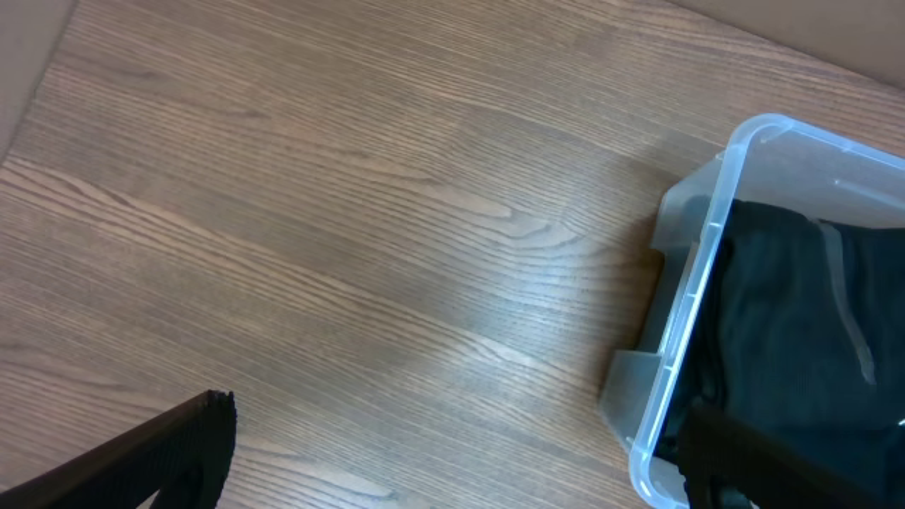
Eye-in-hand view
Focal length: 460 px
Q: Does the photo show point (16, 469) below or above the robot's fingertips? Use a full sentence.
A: In the photo, point (16, 469) is below the robot's fingertips.
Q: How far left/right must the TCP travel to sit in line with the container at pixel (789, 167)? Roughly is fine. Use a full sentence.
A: The TCP must translate sideways to align with the container at pixel (789, 167), by 25 centimeters right.
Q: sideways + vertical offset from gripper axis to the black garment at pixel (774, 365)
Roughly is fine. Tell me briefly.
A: You'd move 22 centimeters right and 14 centimeters down.
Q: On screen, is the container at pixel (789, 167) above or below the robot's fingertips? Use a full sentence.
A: In the photo, the container at pixel (789, 167) is above the robot's fingertips.
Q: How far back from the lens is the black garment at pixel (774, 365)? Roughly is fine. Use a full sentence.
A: The camera depth at the black garment at pixel (774, 365) is 32 centimeters.
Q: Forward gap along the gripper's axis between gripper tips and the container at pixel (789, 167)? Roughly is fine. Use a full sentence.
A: The remaining forward travel before the fingers are even with the container at pixel (789, 167) is 27 centimeters.
